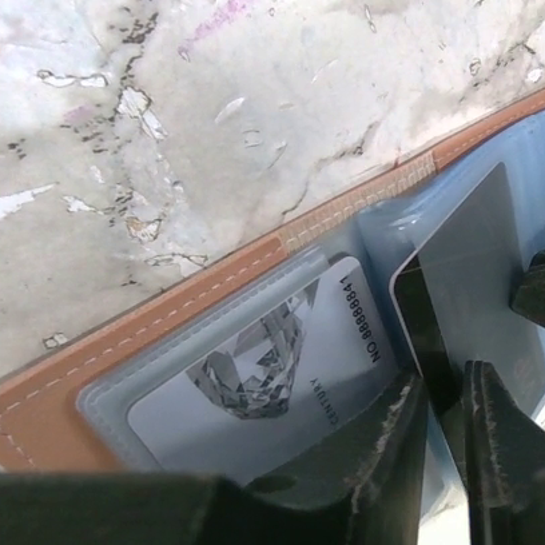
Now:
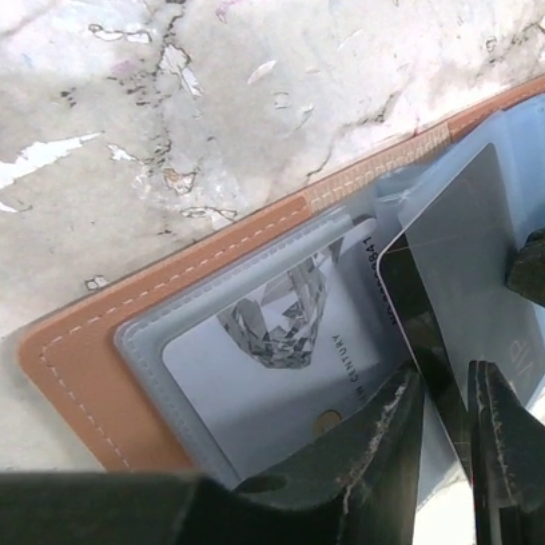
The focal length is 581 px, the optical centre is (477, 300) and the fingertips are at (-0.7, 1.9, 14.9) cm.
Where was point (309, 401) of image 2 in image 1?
[286, 448]
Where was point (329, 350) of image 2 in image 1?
[307, 395]
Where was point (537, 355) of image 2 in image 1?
[539, 374]
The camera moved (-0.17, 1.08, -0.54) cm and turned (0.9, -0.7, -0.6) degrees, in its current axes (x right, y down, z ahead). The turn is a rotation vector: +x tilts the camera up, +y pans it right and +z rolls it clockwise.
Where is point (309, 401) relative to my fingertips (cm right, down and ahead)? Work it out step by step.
In image 1: (286, 448)
Lens distortion: small
With the camera's turn undone = (286, 448) rotated by (-0.9, 0.7, 0.6) degrees = (291, 455)
Disparity in y = 455 - 401 = 54 px
Pixels from centre = 455 - 300 = 155 px
Depth = (focal length * move down - pixels from centre * move ahead) / disparity = (581 * 1.08 - 155 * (-0.54)) / 54 = (627.48 - (-83.7)) / 54 = 711.18 / 54 = 13.2 cm
Right of the camera = (x - centre x) * depth / focal length = (309 - 477) * 13.2 / 581 = -3.8 cm
Down from the camera = (y - centre y) * depth / focal length = (401 - 300) * 13.2 / 581 = 2.3 cm
From the fingertips = (right, down, depth) - fingertips = (-3.8, 2.3, 13.2) - (-0.7, 1.9, 14.9) = (-3.1, 0.4, -1.7) cm
Is that point where the fingertips would close? maybe
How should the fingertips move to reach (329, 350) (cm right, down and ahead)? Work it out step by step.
In image 1: (307, 395)
Lens distortion: small
With the camera's turn undone = (307, 395) rotated by (-0.9, 0.7, 0.6) degrees = (313, 402)
Disparity in y = 402 - 350 = 52 px
Pixels from centre = 402 - 300 = 102 px
Depth = (focal length * move down - pixels from centre * move ahead) / disparity = (581 * 1.08 - 102 * (-0.54)) / 52 = (627.48 - (-55.08)) / 52 = 682.56 / 52 = 13.1 cm
Right of the camera = (x - centre x) * depth / focal length = (329 - 477) * 13.1 / 581 = -3.3 cm
Down from the camera = (y - centre y) * depth / focal length = (350 - 300) * 13.1 / 581 = 1.1 cm
From the fingertips = (right, down, depth) - fingertips = (-3.3, 1.1, 13.1) - (-0.7, 1.9, 14.9) = (-2.6, -0.8, -1.8) cm
Is that point where the fingertips would close? no
